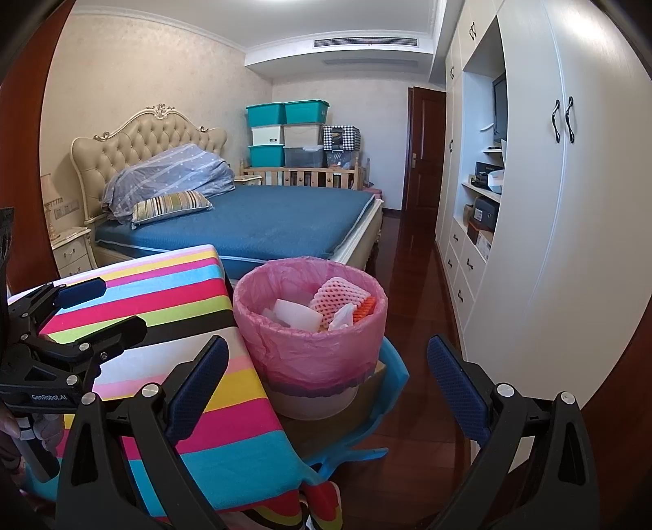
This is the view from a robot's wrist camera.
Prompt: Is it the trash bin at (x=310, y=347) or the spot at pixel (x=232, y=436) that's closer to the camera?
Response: The spot at pixel (x=232, y=436)

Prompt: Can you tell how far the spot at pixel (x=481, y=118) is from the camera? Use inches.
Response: 57.5 inches

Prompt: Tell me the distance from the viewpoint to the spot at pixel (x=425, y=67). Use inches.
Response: 103.1 inches

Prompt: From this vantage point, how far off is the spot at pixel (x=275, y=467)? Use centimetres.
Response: 16.9 centimetres

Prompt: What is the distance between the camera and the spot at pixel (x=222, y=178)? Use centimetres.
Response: 220.6 centimetres

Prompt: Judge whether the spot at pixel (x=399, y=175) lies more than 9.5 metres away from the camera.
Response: No

